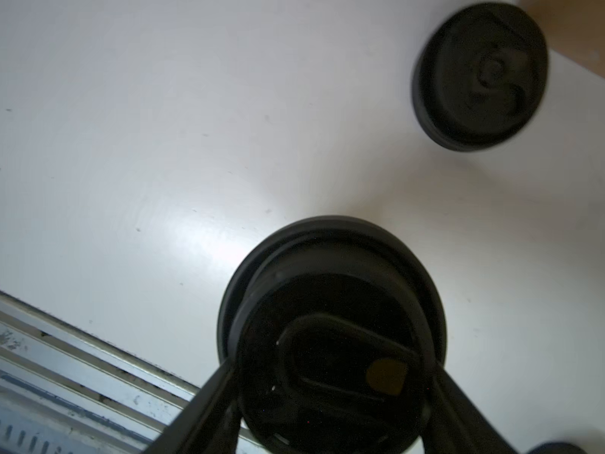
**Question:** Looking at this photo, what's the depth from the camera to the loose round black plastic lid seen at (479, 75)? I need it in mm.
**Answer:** 149 mm, roughly.

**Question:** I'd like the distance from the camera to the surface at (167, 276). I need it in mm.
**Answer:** Looks like 227 mm.

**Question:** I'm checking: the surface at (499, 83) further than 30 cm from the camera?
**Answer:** No.

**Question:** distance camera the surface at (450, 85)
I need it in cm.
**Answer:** Depth: 15.3 cm.

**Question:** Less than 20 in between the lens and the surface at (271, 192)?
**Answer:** Yes.

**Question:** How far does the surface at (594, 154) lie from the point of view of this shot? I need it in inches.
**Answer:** It's about 6.7 in away.

